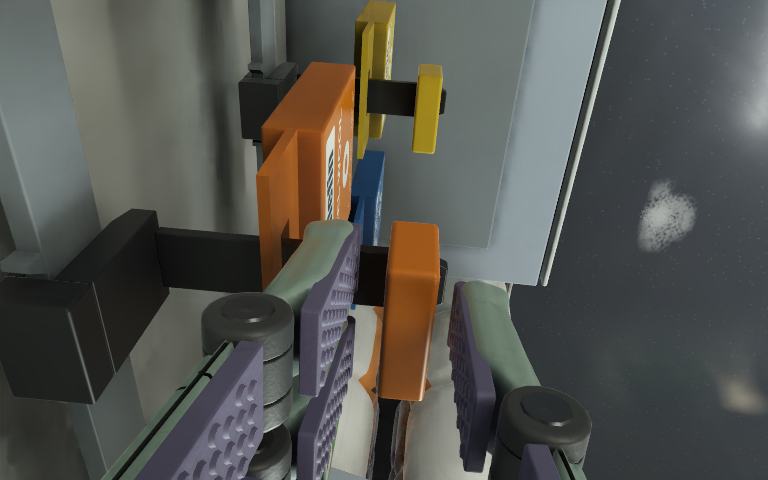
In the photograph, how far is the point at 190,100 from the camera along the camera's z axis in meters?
0.26

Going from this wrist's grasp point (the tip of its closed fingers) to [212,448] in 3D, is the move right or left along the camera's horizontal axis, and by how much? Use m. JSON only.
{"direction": "left", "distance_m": 0.025}

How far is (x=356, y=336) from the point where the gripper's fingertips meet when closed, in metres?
0.41

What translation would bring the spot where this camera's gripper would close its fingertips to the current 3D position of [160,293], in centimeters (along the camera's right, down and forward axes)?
(-6.7, -0.9, 2.9)

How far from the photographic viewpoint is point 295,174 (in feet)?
0.53

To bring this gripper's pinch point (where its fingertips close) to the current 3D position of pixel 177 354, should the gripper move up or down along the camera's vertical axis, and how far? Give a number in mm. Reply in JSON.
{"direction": "down", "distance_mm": 33}

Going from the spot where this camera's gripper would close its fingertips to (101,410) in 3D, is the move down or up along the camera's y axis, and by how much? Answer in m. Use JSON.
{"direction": "down", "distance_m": 0.022}

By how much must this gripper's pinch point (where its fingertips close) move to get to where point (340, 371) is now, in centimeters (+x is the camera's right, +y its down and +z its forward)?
(-1.4, 0.7, 0.1)

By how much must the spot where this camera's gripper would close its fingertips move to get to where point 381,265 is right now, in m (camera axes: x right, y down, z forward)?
(-0.004, -0.017, 0.021)

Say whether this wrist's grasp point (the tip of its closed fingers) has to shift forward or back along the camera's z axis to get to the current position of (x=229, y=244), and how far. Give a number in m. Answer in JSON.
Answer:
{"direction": "forward", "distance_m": 0.021}

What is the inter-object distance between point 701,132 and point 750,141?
109 millimetres

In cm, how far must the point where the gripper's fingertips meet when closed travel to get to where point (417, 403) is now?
38.3

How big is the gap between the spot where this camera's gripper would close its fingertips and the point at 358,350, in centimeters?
40.4

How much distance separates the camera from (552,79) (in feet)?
1.40

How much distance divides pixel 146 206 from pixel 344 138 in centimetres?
8.8

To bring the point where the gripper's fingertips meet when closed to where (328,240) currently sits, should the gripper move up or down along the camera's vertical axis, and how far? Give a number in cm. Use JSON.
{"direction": "up", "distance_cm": 2.4}

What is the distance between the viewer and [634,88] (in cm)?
119.8

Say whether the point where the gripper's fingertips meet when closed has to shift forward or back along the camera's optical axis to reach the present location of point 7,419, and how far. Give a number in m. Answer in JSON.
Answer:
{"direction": "forward", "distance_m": 0.030}

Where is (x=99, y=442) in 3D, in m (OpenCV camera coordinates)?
(-0.077, 0.055, 0.152)

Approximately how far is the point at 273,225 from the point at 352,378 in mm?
379
